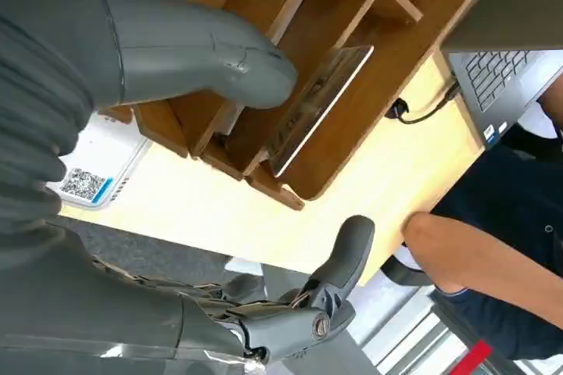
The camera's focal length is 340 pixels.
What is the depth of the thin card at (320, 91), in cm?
12.8
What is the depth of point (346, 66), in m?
0.122
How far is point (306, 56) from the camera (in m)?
0.154
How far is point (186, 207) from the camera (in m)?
0.295
